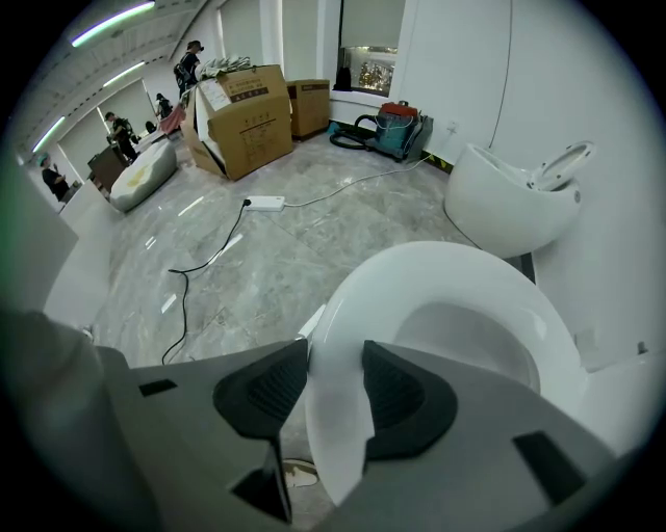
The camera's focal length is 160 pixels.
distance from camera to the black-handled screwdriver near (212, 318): No black-handled screwdriver visible.
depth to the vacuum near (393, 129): 955 mm.
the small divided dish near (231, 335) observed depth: Not found.
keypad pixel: Not in this picture.
